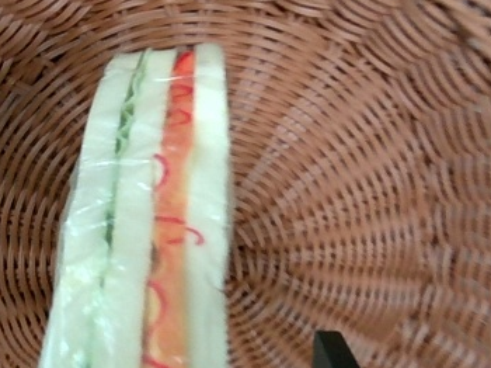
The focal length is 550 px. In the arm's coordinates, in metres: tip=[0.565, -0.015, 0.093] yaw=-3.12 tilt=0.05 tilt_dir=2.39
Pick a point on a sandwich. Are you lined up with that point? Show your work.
Sandwich: pixel (152, 283)
Going straight down, the gripper lands at: (157, 339)
Error right in the image ≈ -0.001 m
Error up in the image ≈ 0.021 m
Image right, in the arm's axes = (cos(yaw), sin(yaw)) = (cos(-3.12), sin(-3.12)) = (-1.000, -0.022)
Image up, in the arm's axes = (-sin(yaw), cos(yaw)) = (0.022, -1.000)
Move = error right × image right + error up × image up = -0.001 × (-1.000, -0.022) + 0.021 × (0.022, -1.000) = (0.001, -0.021) m
Goal = tip + move = (0.565, -0.015) + (0.001, -0.021) = (0.566, -0.036) m
Length of the move = √(0.001² + (-0.021)²) = 0.021 m
Lined up (within 0.02 m)? 0.021 ≥ 0.02, so no
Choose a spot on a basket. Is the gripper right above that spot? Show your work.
Basket: pixel (420, 101)
Going straight down, the gripper lands at: (157, 339)
Error right in the image ≈ 0.109 m
Error up in the image ≈ 0.064 m
Image right, in the arm's axes = (cos(yaw), sin(yaw)) = (cos(-3.12), sin(-3.12)) = (-1.000, -0.022)
Image up, in the arm's axes = (-sin(yaw), cos(yaw)) = (0.022, -1.000)
Move = error right × image right + error up × image up = 0.109 × (-1.000, -0.022) + 0.064 × (0.022, -1.000) = (-0.108, -0.066) m
Goal = tip + move = (0.565, -0.015) + (-0.108, -0.066) = (0.457, -0.081) m
Length of the move = √((-0.108)² + (-0.066)²) = 0.127 m
Lined up (within 0.02 m)? 0.127 ≥ 0.02, so no
